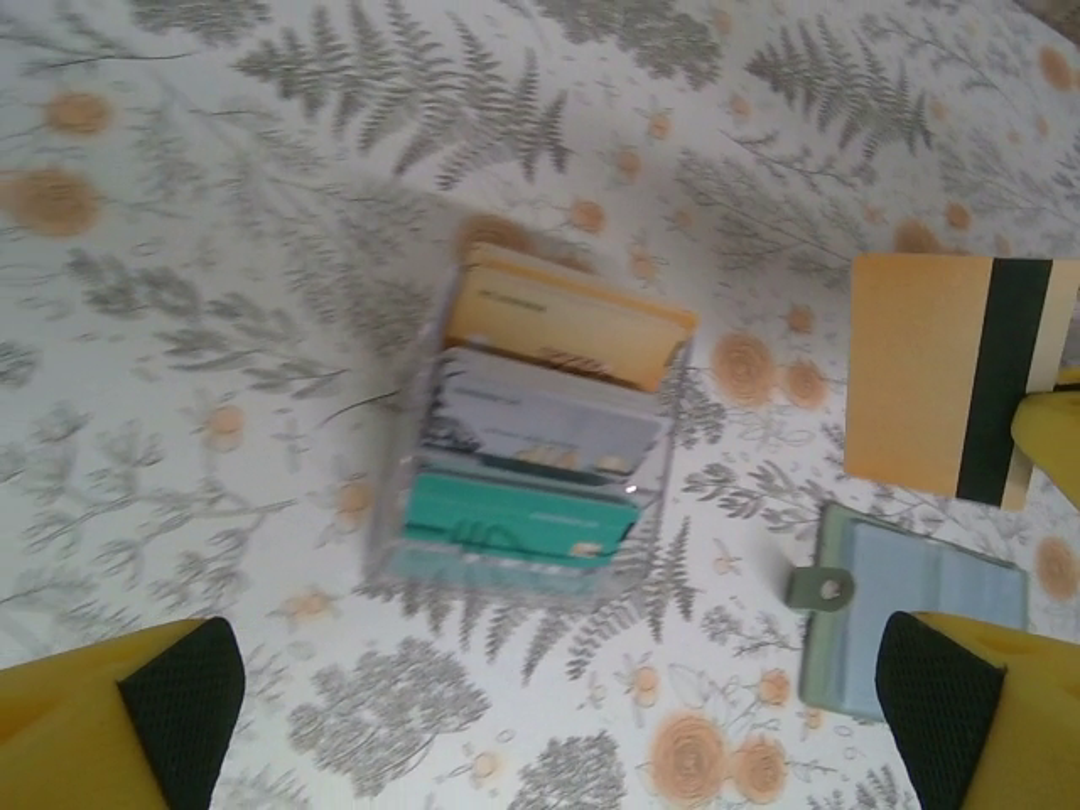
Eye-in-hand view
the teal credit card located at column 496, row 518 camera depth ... 245 millimeters.
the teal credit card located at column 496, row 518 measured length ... 85 millimeters.
